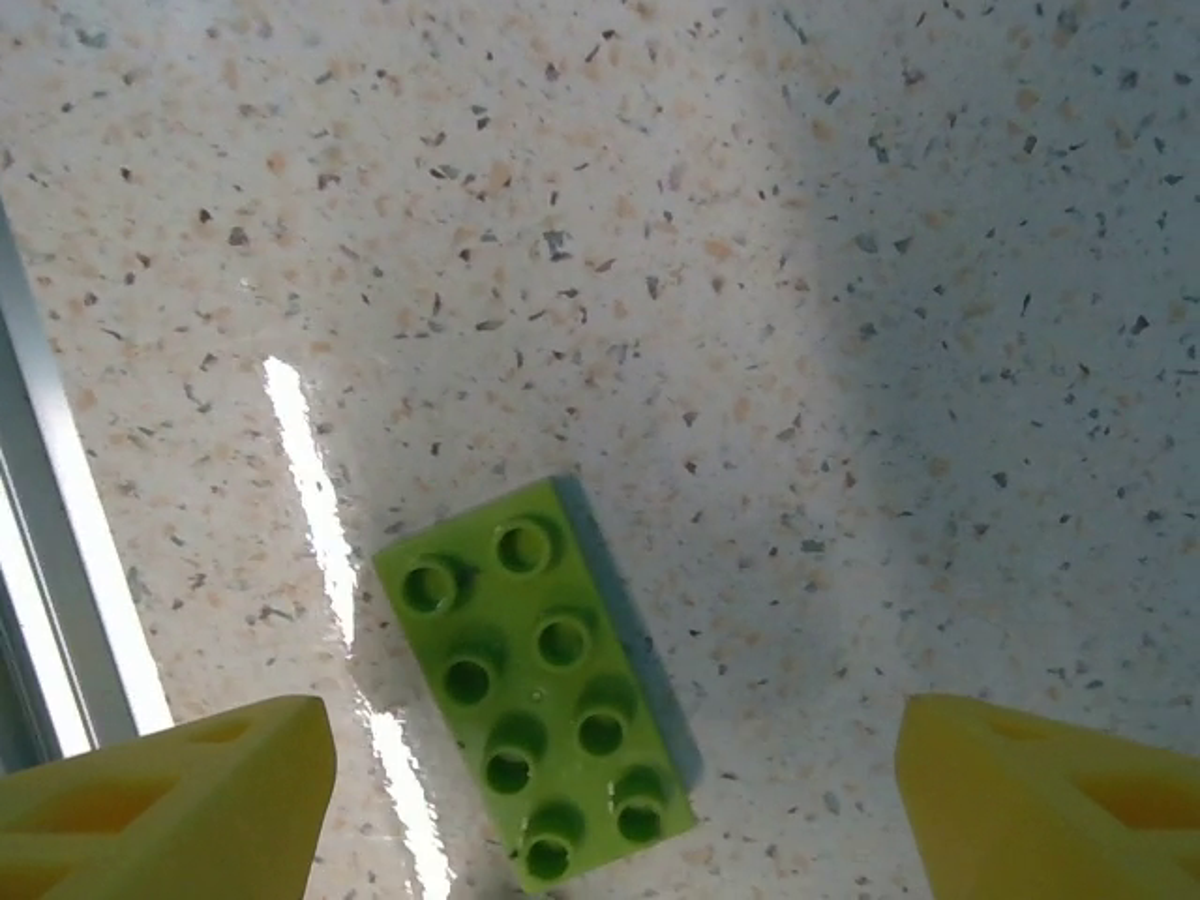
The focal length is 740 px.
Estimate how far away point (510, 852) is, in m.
0.122
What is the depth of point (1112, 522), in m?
0.129
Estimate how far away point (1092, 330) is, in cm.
12.6
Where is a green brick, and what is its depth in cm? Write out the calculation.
Pixel: (535, 704)
Endpoints: (461, 514), (614, 858)
Span in pixels = sqrt((614 - 461)**2 + (858 - 514)**2) = 376 px
Actual span ~ 6.3 cm
Depth = focal length * actual span / span in pixels = 740 * 6.3 / 376 = 12.4 cm
